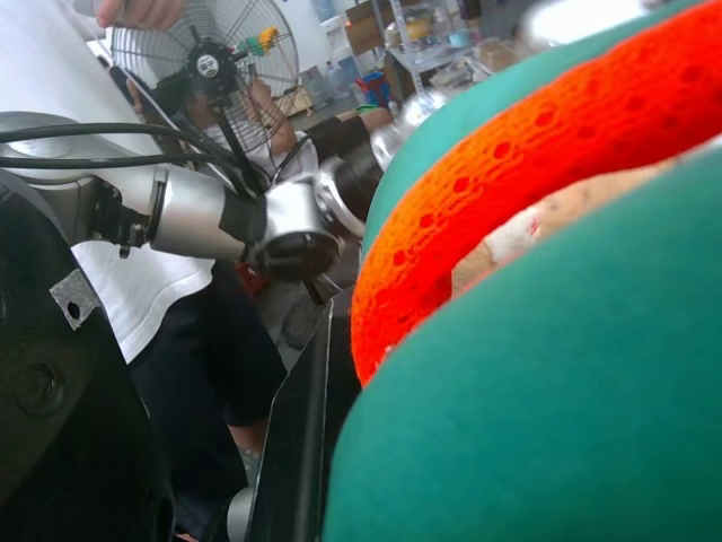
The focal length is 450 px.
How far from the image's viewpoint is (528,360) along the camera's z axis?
0.05 meters

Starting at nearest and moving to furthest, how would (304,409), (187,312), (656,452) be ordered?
(656,452)
(304,409)
(187,312)

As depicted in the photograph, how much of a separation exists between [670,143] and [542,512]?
0.05 meters

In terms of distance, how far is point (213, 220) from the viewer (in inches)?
12.83

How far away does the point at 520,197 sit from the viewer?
0.06m

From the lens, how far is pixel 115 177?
11.42 inches

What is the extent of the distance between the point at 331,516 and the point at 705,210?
0.06 metres

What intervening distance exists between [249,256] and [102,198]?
10.7 cm

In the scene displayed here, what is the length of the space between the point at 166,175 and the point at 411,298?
0.975 ft

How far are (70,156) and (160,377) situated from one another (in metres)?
0.46

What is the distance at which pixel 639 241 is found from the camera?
0.159ft

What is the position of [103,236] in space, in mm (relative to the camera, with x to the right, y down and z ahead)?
(-170, -23, 298)

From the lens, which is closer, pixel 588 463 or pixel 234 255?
pixel 588 463

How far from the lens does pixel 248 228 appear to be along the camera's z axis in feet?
1.11

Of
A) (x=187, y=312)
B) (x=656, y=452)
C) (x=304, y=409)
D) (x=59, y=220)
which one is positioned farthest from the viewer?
(x=187, y=312)

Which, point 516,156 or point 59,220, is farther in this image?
point 59,220

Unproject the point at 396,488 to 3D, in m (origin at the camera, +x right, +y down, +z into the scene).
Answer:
(0.005, 0.025, 0.052)

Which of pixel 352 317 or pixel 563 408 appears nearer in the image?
pixel 563 408

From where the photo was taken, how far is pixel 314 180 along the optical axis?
13.64 inches

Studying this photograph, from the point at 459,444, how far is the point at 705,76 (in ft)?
0.17

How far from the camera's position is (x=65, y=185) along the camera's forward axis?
262 mm

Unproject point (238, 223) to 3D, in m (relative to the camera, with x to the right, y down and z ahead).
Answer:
(-0.088, -0.036, 0.336)

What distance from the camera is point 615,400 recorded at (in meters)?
0.05
